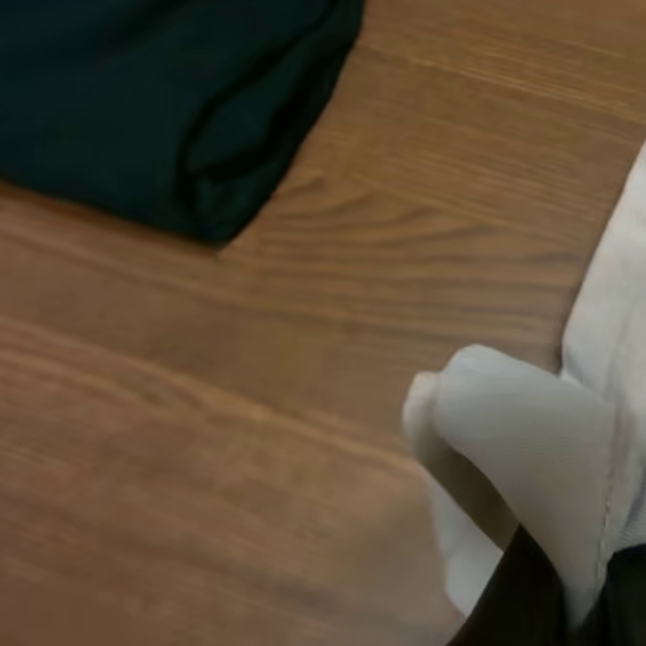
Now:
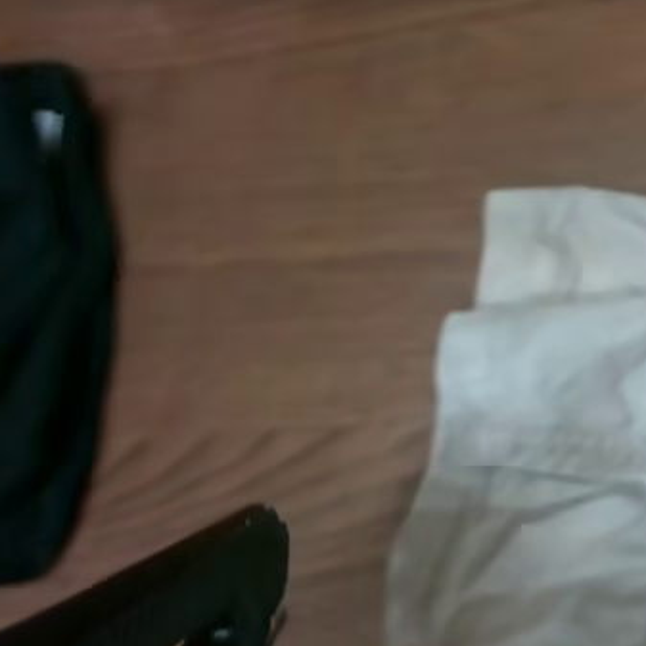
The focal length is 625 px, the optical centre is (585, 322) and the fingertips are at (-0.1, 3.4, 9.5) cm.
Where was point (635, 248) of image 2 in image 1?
out of view
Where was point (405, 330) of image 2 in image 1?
[569, 168]
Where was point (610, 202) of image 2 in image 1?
out of view
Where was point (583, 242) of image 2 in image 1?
out of view
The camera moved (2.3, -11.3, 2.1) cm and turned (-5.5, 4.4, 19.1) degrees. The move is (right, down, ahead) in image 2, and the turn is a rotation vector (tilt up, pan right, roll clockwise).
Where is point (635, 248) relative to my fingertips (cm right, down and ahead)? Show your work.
Same point in image 1: out of view, so can't triangulate
Estimated depth ≈ 32.4 cm
Right of the camera = (x − centre x) × depth ÷ focal length = (635 − 585) × 32.4 ÷ 625 = 2.6 cm
Down from the camera = (y − centre y) × depth ÷ focal length = (248 − 322) × 32.4 ÷ 625 = -3.8 cm
Offset = (right, down, depth) − fingertips = (2.6, -3.8, 32.4) − (-0.1, 3.4, 9.5) = (2.7, -7.2, 22.9) cm
Between the fingers? no
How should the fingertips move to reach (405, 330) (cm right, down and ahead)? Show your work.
Same point in image 1: (569, 168)
Lens distortion: small
Without the rotation = (569, 168) rotated by (5.5, -4.4, -19.1) degrees = (459, 125)
Shift in y = 125 − 330 = -205 px
Pixels from centre = 125 − 322 = -197 px
Depth = (focal length × move down − pixels from centre × move ahead) ÷ shift = (625 × (-11.3) − (-197) × 2.1) ÷ (-205) = (-7062.5 − (-413.7)) ÷ (-205) = -6648.8 ÷ (-205) = 32.4 cm
Right of the camera = (x − centre x) × depth ÷ focal length = (405 − 585) × 32.4 ÷ 625 = -9.3 cm
Down from the camera = (y − centre y) × depth ÷ focal length = (330 − 322) × 32.4 ÷ 625 = 0.4 cm
Offset = (right, down, depth) − fingertips = (-9.3, 0.4, 32.4) − (-0.1, 3.4, 9.5) = (-9.2, -3.0, 22.9) cm
Between the fingers? no
